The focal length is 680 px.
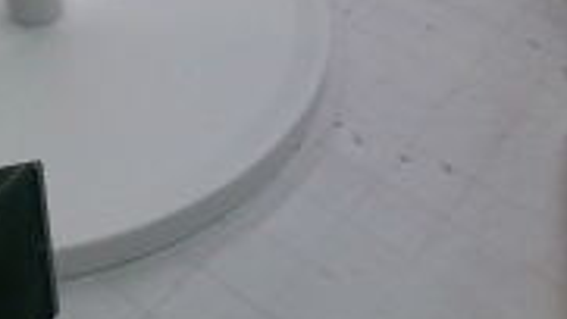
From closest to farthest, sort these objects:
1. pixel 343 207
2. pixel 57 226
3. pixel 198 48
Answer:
1. pixel 57 226
2. pixel 343 207
3. pixel 198 48

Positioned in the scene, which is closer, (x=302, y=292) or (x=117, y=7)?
(x=302, y=292)

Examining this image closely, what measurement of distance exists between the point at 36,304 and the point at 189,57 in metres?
0.149

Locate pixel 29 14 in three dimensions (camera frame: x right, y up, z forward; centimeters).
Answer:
(-8.8, 5.0, 23.5)

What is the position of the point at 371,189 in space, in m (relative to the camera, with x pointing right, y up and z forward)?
(0.028, -0.009, 0.215)

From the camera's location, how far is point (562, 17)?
28.3 centimetres

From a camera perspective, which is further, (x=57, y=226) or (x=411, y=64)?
(x=411, y=64)

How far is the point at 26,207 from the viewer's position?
3.68 inches

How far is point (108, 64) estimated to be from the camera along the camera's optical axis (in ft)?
0.752

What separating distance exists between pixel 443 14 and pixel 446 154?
0.255 feet

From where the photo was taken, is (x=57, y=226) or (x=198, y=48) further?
(x=198, y=48)

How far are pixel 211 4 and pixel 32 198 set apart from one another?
0.559ft

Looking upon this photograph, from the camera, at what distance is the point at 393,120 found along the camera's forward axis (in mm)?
235

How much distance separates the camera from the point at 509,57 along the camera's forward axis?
263 millimetres

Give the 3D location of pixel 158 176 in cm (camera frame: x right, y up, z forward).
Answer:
(-3.7, -0.5, 19.9)

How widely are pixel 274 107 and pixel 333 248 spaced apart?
0.167 ft

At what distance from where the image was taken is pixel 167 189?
7.71 inches

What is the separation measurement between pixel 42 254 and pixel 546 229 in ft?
0.528

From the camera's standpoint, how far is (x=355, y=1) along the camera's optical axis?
0.914 feet

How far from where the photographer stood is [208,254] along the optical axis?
0.195 m

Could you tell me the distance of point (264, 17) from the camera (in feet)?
0.821

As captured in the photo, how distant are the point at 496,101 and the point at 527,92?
1.4 cm

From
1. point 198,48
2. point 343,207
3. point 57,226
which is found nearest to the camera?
point 57,226
